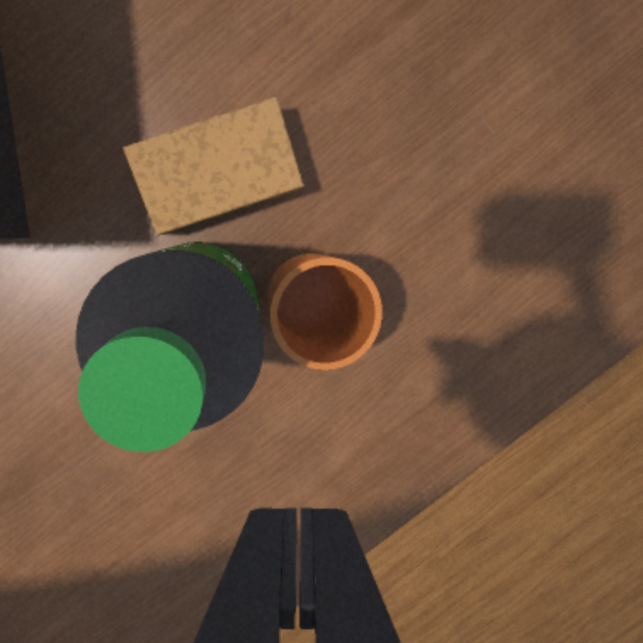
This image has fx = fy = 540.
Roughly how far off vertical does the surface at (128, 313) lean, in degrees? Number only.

27

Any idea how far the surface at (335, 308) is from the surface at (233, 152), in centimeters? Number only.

10.4

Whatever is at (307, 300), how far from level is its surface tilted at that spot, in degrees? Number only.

0

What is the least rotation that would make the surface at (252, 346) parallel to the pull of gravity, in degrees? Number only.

27

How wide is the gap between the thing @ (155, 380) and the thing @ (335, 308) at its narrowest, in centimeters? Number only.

0.5

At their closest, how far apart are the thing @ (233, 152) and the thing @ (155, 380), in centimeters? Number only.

0.8

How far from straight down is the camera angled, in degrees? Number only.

13

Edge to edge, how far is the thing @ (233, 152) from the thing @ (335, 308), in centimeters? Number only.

3.4

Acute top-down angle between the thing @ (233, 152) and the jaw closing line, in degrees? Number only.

18

